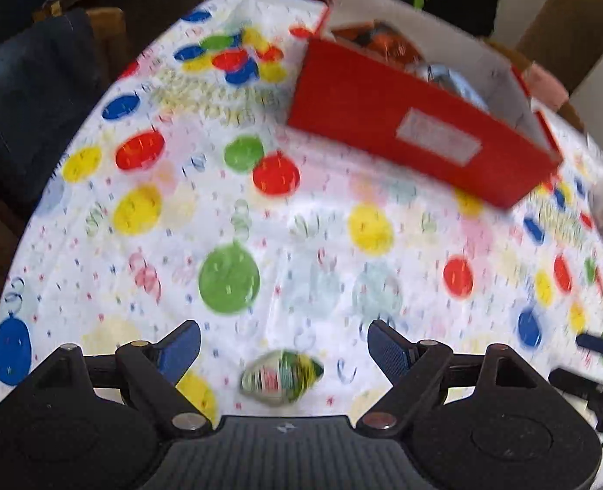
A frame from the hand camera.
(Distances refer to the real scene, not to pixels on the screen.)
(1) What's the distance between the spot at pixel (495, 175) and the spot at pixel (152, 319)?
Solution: 34.2 centimeters
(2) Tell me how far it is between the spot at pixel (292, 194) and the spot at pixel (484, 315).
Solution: 21.0 centimeters
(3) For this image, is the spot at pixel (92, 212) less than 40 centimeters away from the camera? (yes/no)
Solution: yes
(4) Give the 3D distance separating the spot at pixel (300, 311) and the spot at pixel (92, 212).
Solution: 18.4 centimeters
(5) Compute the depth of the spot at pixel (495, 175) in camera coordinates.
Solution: 29.2 centimeters
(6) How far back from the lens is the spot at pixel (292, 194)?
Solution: 27.3 centimeters
